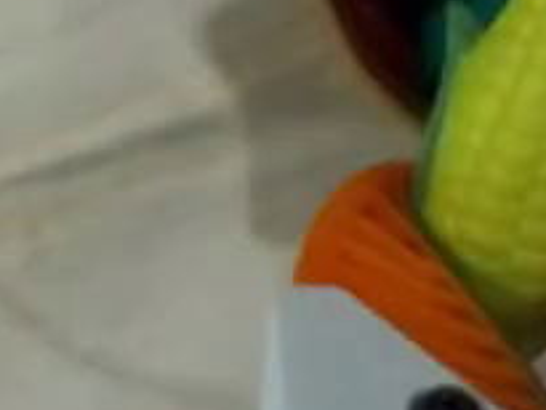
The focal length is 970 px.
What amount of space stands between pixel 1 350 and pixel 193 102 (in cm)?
12.6

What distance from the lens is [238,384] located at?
0.384 m

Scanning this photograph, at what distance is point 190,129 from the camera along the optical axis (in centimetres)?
36.9

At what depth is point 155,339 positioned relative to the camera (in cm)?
38.3

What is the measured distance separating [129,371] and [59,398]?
0.031m

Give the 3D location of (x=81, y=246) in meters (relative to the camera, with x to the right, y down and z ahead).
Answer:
(-0.075, 0.016, 0.378)

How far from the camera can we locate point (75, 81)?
369 mm

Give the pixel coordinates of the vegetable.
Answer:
[528,97]

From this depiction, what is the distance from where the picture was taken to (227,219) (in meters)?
0.374

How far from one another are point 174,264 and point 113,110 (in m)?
0.064

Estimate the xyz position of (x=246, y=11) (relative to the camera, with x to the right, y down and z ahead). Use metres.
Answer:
(-0.010, -0.072, 0.362)

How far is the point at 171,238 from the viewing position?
376mm

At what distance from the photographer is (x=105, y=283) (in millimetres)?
380

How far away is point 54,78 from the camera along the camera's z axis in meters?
0.369
